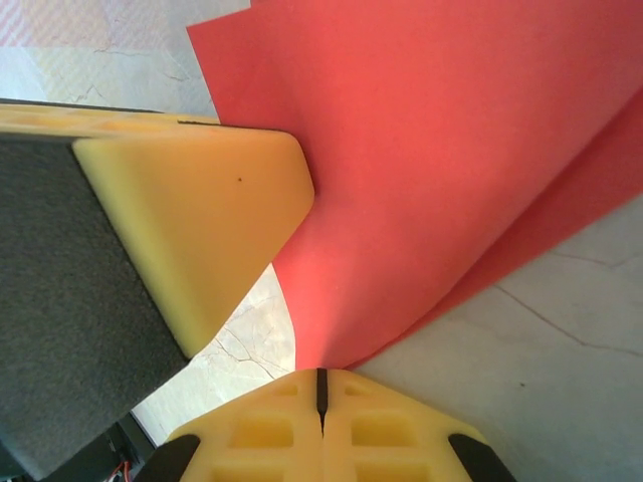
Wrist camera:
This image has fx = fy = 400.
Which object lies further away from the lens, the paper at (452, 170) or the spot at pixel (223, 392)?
spot at pixel (223, 392)
